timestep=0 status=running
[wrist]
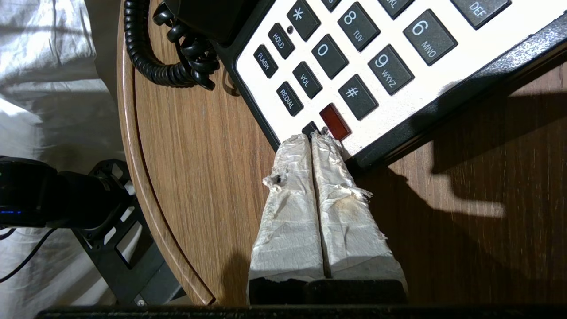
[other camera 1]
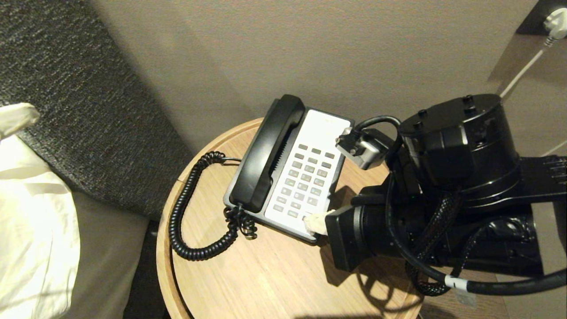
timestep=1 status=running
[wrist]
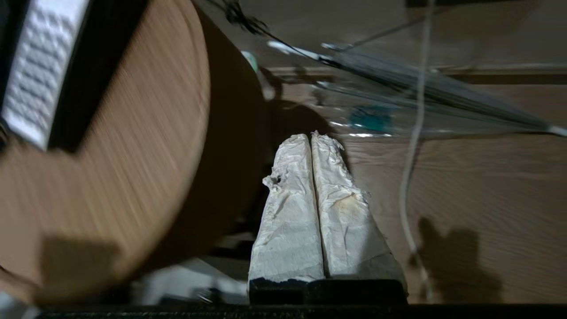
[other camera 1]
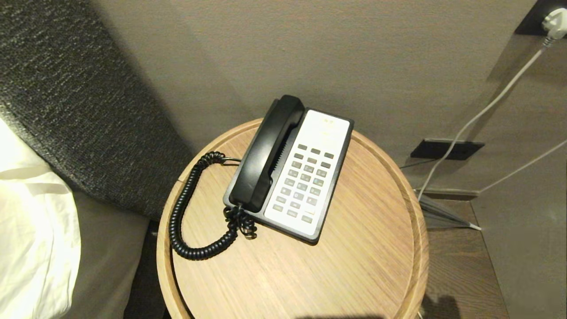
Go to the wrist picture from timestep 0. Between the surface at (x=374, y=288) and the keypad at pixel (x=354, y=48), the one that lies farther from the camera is the keypad at pixel (x=354, y=48).
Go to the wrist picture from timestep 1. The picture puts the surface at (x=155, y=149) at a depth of 28 centimetres.
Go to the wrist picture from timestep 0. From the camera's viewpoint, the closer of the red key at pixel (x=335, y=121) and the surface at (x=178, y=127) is the red key at pixel (x=335, y=121).
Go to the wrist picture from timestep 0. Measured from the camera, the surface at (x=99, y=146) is 56 centimetres away.
